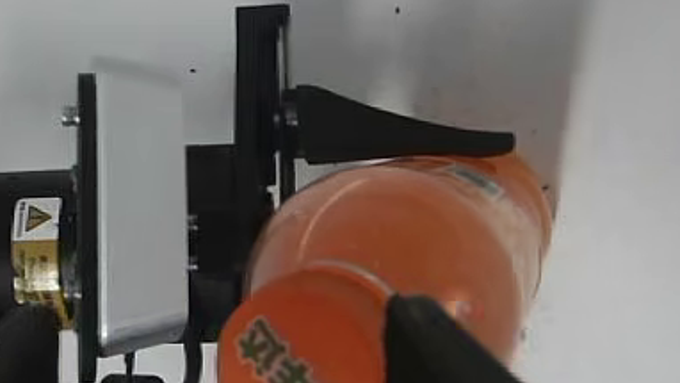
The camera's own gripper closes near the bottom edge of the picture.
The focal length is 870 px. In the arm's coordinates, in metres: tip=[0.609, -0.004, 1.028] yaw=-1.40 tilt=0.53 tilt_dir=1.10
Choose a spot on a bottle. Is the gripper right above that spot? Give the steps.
Bottle: pixel (444, 234)
Going straight down, the gripper lands at: (282, 324)
Gap right in the picture ≈ 0.019 m
Gap up in the picture ≈ 0.009 m
Picture right, in the arm's axes = (cos(yaw), sin(yaw)) = (cos(-1.40), sin(-1.40)) = (0.170, -0.985)
Picture up, in the arm's axes = (-sin(yaw), cos(yaw)) = (0.985, 0.170)
Move = gap right * picture right + gap up * picture up = 0.019 * (0.170, -0.985) + 0.009 * (0.985, 0.170) = (0.012, -0.017) m
Target = tip + move = (0.609, -0.004) + (0.012, -0.017) = (0.621, -0.021) m
Distance to move = sqrt(0.012^2 + (-0.017)^2) = 0.021 m
Lined up (within 0.02 m)? 0.021 >= 0.02, so no
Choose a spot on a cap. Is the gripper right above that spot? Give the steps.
Cap: pixel (305, 358)
Going straight down, the gripper lands at: (282, 324)
Gap right in the picture ≈ 0.005 m
Gap up in the picture ≈ -0.005 m
Picture right, in the arm's axes = (cos(yaw), sin(yaw)) = (cos(-1.40), sin(-1.40)) = (0.170, -0.985)
Picture up, in the arm's axes = (-sin(yaw), cos(yaw)) = (0.985, 0.170)
Move = gap right * picture right + gap up * picture up = 0.005 * (0.170, -0.985) + (-0.005) * (0.985, 0.170) = (-0.004, -0.006) m
Target = tip + move = (0.609, -0.004) + (-0.004, -0.006) = (0.605, -0.010) m
Distance to move = sqrt((-0.004)^2 + (-0.006)^2) = 0.007 m
Lined up (within 0.02 m)? 0.007 < 0.02, so yes
